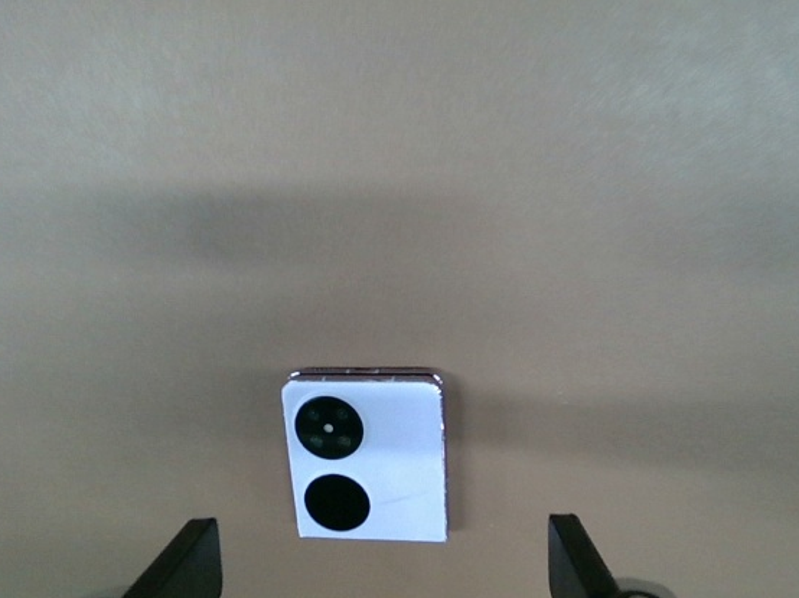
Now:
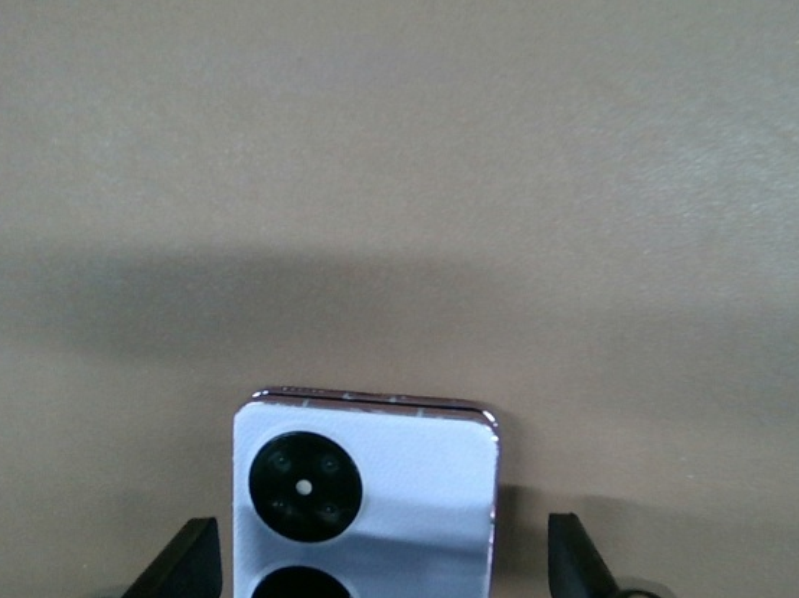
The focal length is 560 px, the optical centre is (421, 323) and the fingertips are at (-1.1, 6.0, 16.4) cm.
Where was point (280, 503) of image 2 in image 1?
[315, 438]
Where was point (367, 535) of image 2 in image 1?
[367, 454]
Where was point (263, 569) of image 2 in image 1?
[310, 477]
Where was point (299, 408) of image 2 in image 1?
[320, 382]
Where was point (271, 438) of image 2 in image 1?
[306, 401]
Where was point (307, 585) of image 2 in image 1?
[336, 485]
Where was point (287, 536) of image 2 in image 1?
[322, 457]
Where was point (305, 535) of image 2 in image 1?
[332, 455]
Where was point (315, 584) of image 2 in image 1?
[340, 483]
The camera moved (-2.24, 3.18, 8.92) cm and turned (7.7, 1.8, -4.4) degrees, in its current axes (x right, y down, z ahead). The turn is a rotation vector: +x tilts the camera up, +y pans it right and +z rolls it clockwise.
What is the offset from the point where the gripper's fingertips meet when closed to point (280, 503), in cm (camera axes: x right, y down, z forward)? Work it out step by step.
Same point in image 1: (315, 438)
Lens distortion: small
Without the rotation = (315, 438) rotated by (-7.7, -1.8, 4.4) degrees = (280, 510)
Disparity in y = 510 - 503 = 7 px, too small to triangulate
Depth by eye ≈ 14.6 cm
Right of the camera = (x - centre x) * depth / focal length = (280 - 421) * 14.6 / 560 = -3.7 cm
Down from the camera = (y - centre y) * depth / focal length = (503 - 323) * 14.6 / 560 = 4.7 cm
Offset = (right, down, depth) - fingertips = (-3.7, 4.7, 14.6) - (-1.1, 6.0, 16.4) = (-2.6, -1.3, -1.8) cm
Between the fingers? maybe
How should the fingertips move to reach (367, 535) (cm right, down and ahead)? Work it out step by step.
Same point in image 1: (367, 454)
Lens distortion: small
Without the rotation = (367, 454) rotated by (-7.7, -1.8, 4.4) degrees = (333, 532)
Disparity in x = 333 - 367 = -34 px
Pixels from centre = 333 - 421 = -88 px
Depth = (focal length * move right - pixels from centre * move ahead) / disparity = (560 * (-2.24) - (-88) * 8.92) / (-34) = (-1254.4 - (-784.96)) / (-34) = -469.44 / (-34) = 13.8 cm
Right of the camera = (x - centre x) * depth / focal length = (367 - 421) * 13.8 / 560 = -1.3 cm
Down from the camera = (y - centre y) * depth / focal length = (535 - 323) * 13.8 / 560 = 5.2 cm
Offset = (right, down, depth) - fingertips = (-1.3, 5.2, 13.8) - (-1.1, 6.0, 16.4) = (-0.2, -0.8, -2.6) cm
Between the fingers? maybe
